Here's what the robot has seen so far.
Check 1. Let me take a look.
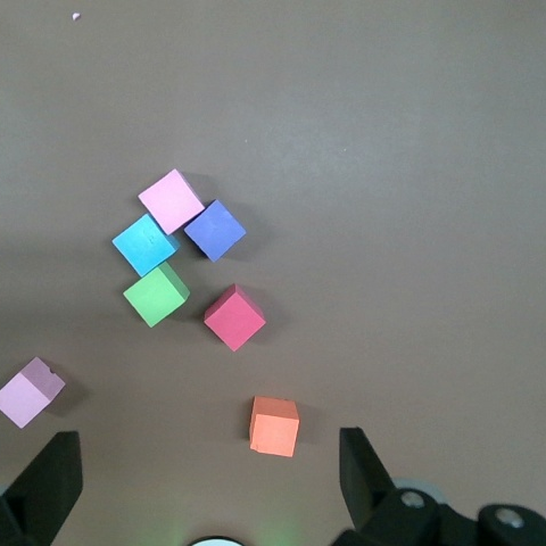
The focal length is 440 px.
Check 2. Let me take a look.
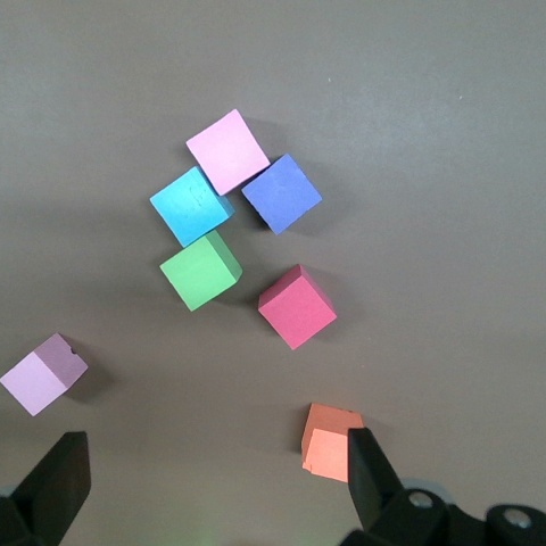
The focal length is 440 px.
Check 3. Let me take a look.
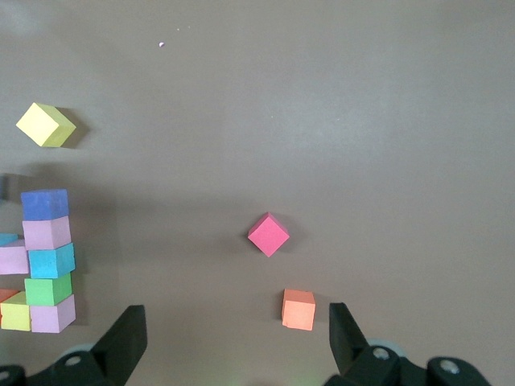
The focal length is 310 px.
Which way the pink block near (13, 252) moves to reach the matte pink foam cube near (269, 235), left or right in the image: right.
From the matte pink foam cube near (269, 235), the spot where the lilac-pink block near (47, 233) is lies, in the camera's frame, 45.4 cm to the left, 0.1 cm up and 1.3 cm forward.
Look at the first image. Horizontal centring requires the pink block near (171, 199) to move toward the right.
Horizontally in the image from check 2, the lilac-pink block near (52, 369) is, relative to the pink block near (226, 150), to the left.
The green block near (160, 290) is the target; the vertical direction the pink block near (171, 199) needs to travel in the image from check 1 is down.
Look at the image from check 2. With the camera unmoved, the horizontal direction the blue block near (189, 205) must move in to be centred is right.
